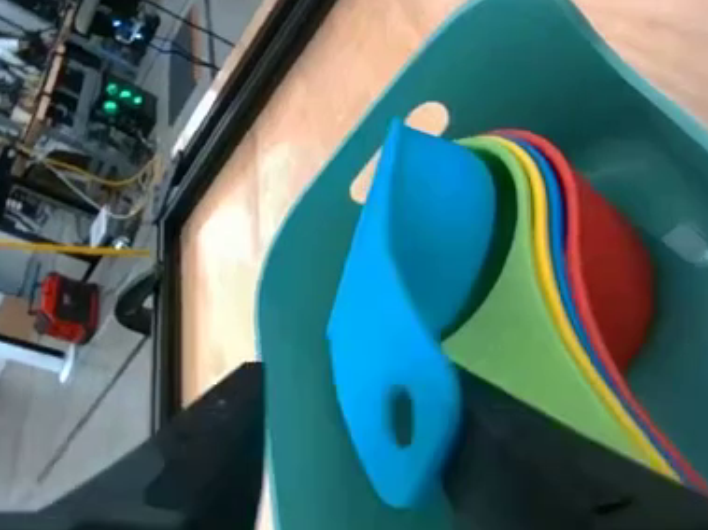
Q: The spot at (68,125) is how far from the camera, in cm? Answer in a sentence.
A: The distance from the camera to the spot at (68,125) is 403.3 cm.
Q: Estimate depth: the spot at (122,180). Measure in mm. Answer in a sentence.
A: From the lens, the spot at (122,180) is about 4019 mm away.
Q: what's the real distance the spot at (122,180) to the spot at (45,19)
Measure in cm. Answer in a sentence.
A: The distance from the spot at (122,180) to the spot at (45,19) is 166.3 cm.
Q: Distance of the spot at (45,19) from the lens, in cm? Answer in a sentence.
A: Seen from the camera, the spot at (45,19) lies at a depth of 456.7 cm.
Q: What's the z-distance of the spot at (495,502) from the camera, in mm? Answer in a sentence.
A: The z-distance from the camera to the spot at (495,502) is 79 mm.
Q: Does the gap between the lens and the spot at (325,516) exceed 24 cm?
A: no
